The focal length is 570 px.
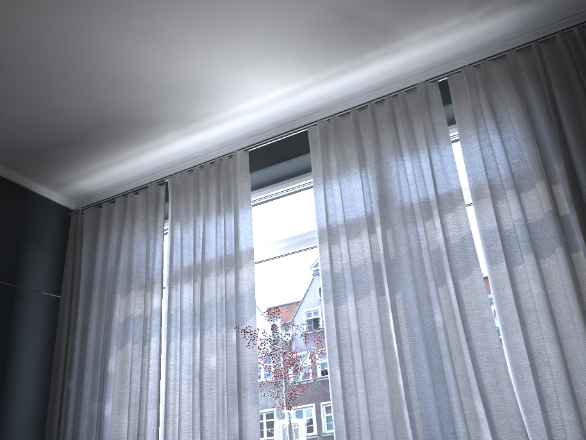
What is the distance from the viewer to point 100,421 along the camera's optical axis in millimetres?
3533

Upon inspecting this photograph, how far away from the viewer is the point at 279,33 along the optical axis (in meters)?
3.16

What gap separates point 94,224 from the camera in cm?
426

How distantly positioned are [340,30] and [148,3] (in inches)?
40.5

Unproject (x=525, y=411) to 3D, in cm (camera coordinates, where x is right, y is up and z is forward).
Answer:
(100, -83, 241)

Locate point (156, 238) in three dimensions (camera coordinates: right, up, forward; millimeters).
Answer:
(-936, -131, 3927)

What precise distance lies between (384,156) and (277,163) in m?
0.87

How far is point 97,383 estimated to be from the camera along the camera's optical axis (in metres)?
3.70

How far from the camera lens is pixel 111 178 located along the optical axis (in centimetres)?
441

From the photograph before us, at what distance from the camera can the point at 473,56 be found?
3389mm

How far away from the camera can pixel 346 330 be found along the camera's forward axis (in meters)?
2.92

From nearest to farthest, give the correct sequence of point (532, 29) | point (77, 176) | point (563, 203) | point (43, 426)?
1. point (563, 203)
2. point (532, 29)
3. point (43, 426)
4. point (77, 176)

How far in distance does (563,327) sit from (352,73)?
1907 mm

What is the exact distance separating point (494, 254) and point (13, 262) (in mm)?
3258

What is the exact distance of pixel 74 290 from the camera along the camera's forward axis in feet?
13.5

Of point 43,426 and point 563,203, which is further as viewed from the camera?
point 43,426

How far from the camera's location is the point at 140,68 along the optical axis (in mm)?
3342

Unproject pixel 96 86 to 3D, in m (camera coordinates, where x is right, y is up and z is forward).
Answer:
(-1.18, 0.80, 3.46)

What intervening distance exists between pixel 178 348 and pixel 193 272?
1.54 ft

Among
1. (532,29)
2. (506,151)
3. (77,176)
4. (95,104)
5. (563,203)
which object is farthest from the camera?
(77,176)

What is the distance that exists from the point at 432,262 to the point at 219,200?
1511mm

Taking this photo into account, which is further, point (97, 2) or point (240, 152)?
point (240, 152)

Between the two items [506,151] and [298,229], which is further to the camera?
[298,229]
